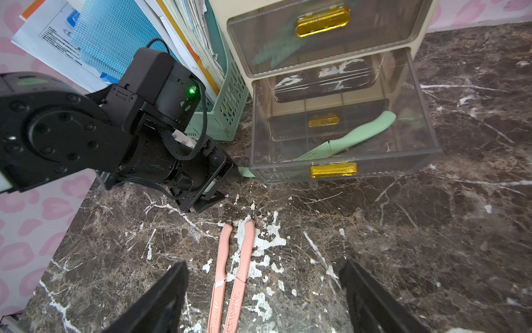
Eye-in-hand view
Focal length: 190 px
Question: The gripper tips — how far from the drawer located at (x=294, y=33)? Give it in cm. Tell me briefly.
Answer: roughly 21.0 centimeters

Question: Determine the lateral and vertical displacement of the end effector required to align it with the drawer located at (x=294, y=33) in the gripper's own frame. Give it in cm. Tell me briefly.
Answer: You'd move 3.1 centimeters to the right and 11.7 centimeters up.

